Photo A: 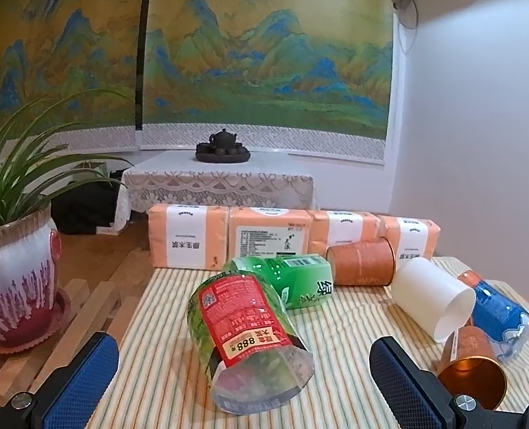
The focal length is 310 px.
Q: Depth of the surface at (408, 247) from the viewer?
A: About 45 cm from the camera.
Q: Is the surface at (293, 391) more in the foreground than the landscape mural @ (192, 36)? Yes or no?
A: yes
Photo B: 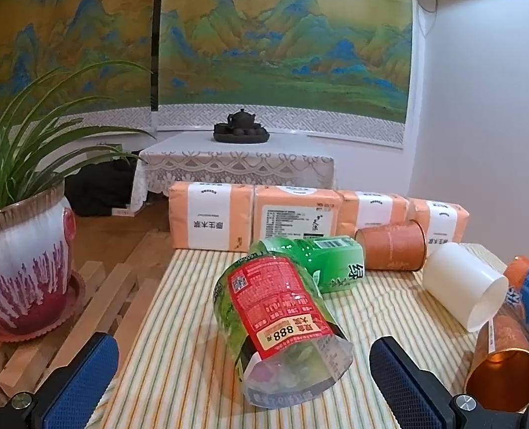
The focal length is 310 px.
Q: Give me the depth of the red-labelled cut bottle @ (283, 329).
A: That's 17 cm.
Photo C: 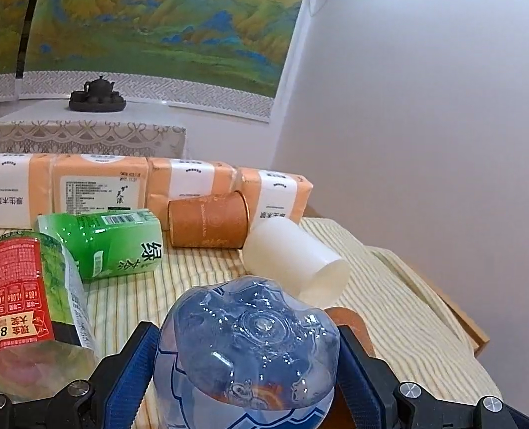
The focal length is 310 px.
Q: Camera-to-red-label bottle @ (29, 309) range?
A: About 11 cm from the camera.
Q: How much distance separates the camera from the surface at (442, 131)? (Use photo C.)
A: Looks like 91 cm.
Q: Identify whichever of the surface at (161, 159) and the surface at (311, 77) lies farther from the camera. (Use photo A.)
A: The surface at (311, 77) is the more distant one.
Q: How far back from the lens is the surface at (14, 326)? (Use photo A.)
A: It's about 23 cm away.
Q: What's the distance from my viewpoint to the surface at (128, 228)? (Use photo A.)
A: I'd estimate 128 cm.
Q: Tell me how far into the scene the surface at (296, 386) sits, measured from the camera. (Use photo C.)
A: That's 7 cm.
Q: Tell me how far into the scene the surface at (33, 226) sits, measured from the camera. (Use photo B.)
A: Its depth is about 21 cm.
